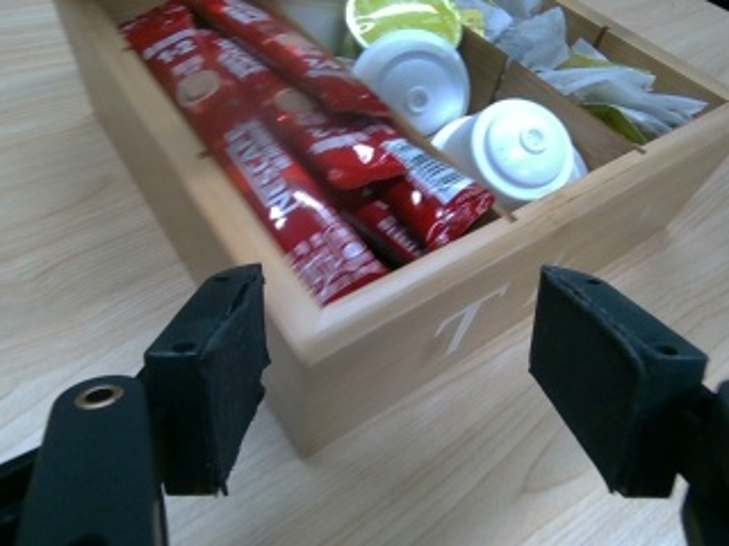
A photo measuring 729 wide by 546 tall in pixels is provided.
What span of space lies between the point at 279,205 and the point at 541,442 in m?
0.132

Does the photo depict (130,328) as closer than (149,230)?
Yes

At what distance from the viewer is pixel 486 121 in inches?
6.55

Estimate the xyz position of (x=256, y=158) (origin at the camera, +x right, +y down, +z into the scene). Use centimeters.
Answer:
(-3.5, -3.7, 15.7)

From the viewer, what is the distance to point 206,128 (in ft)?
0.540

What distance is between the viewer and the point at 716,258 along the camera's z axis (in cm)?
26.1

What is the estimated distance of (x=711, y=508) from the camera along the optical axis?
64 mm

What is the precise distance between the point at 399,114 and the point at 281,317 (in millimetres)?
95

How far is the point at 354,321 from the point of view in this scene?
0.414ft

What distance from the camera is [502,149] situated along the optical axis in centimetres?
16.2

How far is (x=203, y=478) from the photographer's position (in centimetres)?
7.3

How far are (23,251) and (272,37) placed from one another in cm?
14.1

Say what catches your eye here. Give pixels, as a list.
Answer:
- yellow pod [399, 17]

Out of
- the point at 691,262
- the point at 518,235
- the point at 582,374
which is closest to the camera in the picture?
the point at 582,374

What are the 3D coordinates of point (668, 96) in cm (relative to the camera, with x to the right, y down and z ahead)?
(12.9, -7.5, 21.1)

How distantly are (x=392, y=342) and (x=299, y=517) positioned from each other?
0.072m

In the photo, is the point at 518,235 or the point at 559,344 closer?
the point at 559,344

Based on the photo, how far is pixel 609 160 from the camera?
7.61 inches
